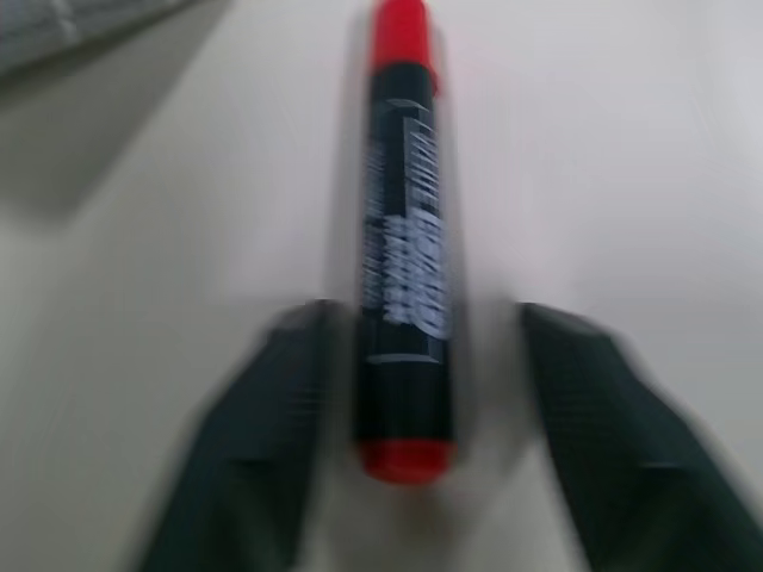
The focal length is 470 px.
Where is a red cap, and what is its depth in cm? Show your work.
Location: (401, 461)
Edges: (364, 462), (448, 462)
Size in the image = 448 - 364 = 84 px
Real size ≈ 1.5 cm
Distance = focal length * real size / size in the image = 470 * 1.5 / 84 = 8.4 cm
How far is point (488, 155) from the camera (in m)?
0.111
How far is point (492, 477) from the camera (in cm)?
8.6
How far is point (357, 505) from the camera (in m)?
0.085
